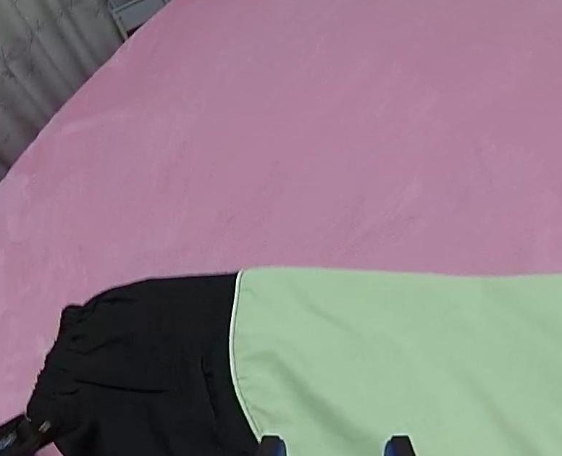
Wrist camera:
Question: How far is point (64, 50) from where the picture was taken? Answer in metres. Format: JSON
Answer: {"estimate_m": 1.371}

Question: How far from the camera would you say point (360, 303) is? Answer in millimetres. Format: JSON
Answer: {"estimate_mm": 286}

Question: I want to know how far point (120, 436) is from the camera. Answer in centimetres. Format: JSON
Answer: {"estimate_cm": 27.2}

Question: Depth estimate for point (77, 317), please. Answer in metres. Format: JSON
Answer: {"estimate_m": 0.353}

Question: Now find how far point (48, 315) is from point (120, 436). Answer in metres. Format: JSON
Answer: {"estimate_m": 0.163}

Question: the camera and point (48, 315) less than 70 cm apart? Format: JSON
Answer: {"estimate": true}

